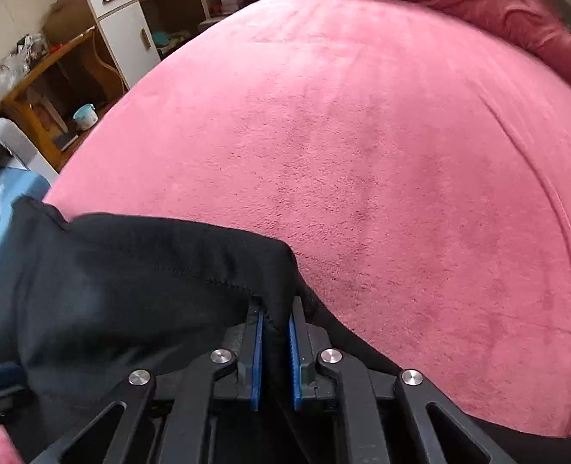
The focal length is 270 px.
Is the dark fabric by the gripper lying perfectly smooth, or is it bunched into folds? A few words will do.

Bunched into folds

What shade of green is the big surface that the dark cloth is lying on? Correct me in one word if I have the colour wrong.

Pink

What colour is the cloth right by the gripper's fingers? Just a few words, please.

Black or very dark

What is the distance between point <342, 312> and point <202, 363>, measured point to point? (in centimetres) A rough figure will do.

7 centimetres

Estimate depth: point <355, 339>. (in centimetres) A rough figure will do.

10 centimetres

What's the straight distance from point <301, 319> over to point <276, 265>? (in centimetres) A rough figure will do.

3 centimetres

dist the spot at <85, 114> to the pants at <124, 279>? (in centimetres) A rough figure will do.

109 centimetres

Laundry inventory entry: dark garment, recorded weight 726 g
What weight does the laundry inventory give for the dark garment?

The inventory gives its weight as 726 g.

